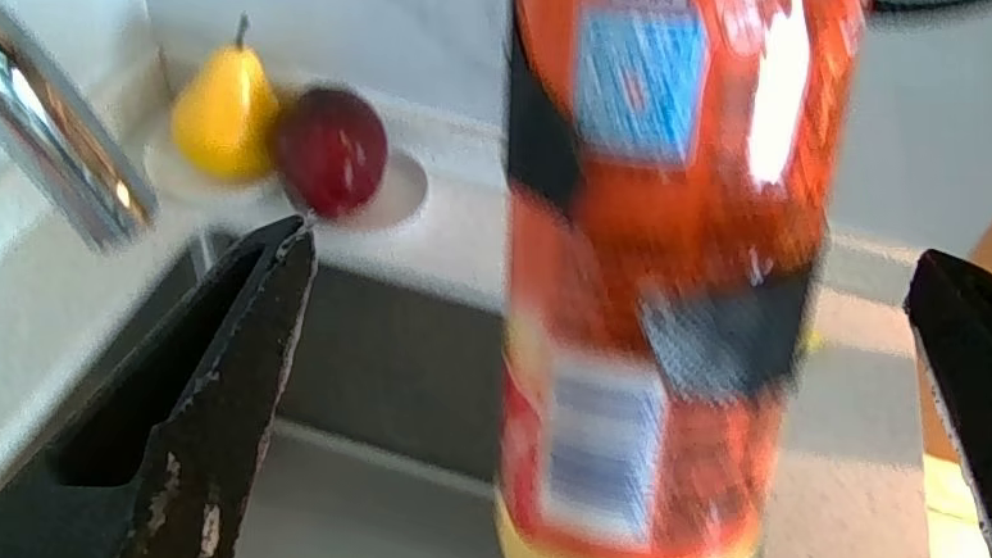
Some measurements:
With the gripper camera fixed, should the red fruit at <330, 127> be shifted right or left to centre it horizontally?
Right.
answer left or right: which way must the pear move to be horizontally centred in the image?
Right.
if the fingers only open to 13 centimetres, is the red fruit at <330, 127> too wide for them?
No.
